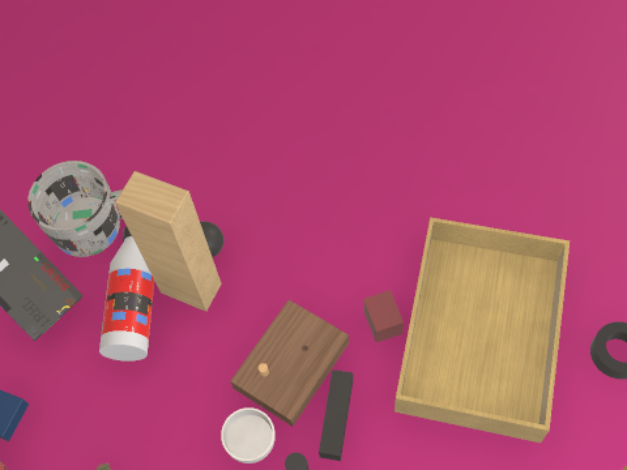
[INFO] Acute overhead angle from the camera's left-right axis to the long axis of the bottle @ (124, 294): 90 degrees
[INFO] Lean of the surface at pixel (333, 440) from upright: 89 degrees
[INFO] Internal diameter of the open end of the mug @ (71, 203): 3.2 in
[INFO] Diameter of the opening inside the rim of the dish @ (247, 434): 1.9 in
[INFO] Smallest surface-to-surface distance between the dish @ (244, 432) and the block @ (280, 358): 0.3 in
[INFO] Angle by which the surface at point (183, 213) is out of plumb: 1 degree
